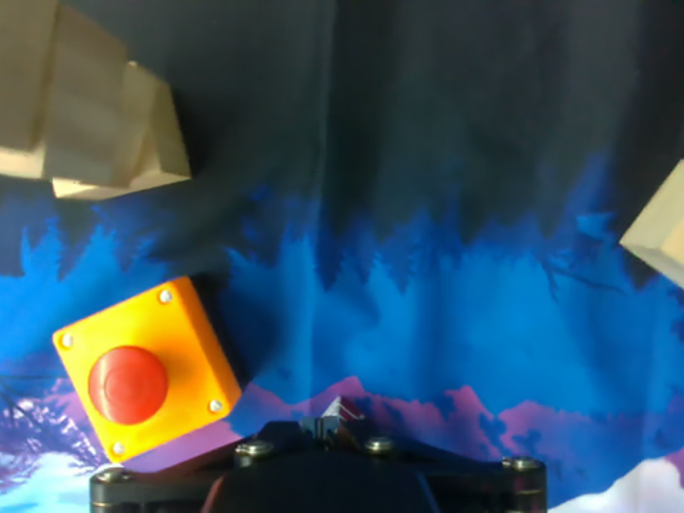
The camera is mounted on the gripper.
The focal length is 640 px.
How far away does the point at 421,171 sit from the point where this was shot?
39.1 centimeters
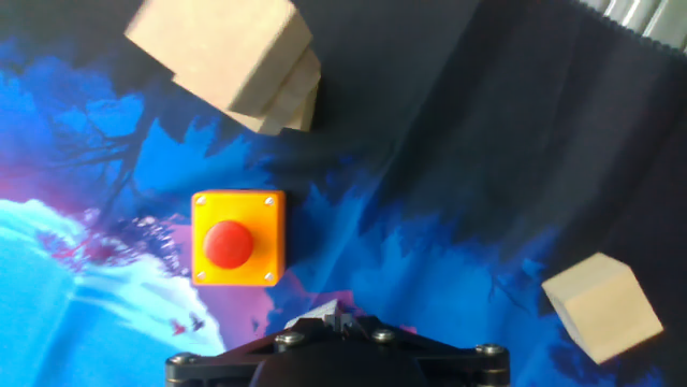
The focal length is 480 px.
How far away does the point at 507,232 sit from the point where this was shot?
46.7 centimeters
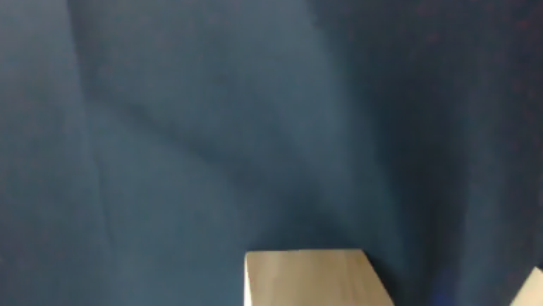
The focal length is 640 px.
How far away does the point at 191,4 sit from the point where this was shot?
27.6 centimeters
